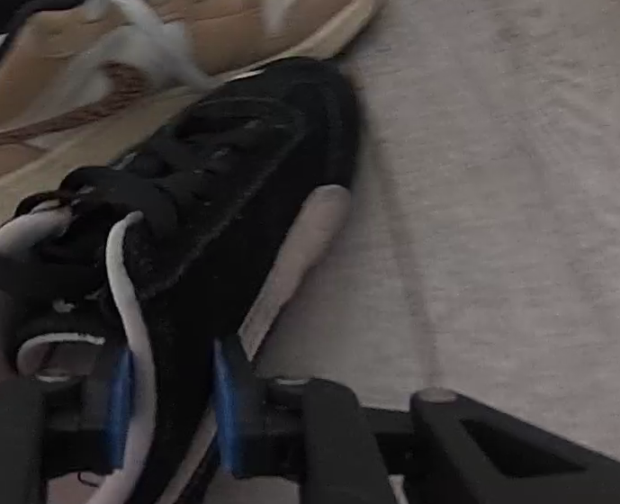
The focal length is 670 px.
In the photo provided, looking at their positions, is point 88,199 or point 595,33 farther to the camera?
point 595,33

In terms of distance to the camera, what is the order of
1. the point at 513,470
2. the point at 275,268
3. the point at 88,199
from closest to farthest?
the point at 513,470 → the point at 88,199 → the point at 275,268

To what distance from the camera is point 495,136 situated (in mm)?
280

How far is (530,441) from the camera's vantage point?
87mm

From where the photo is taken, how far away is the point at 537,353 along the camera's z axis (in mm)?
220

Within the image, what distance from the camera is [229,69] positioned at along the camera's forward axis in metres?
0.29

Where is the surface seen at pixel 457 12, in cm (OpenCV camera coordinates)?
(8.2, -12.3, 33.5)

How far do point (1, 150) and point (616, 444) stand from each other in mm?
259

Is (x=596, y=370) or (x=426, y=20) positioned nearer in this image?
(x=596, y=370)

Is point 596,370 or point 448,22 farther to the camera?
point 448,22

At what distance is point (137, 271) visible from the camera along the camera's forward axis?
14.2 cm

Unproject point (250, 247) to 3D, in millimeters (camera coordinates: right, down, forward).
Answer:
(-16, -1, 181)

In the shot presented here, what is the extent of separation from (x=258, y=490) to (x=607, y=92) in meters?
0.23

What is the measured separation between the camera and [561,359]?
21.7cm

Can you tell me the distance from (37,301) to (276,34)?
18.5 centimetres

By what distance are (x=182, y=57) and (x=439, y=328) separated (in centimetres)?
15.0

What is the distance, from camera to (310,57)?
0.28 metres

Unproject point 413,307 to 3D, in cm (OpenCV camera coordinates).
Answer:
(3.7, 2.0, 23.9)

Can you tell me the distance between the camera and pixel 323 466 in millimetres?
80

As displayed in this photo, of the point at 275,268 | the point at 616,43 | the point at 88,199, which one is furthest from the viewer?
the point at 616,43

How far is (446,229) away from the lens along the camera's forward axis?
0.839 feet

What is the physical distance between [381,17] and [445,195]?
0.13m

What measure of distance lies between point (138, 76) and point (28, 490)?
0.731ft
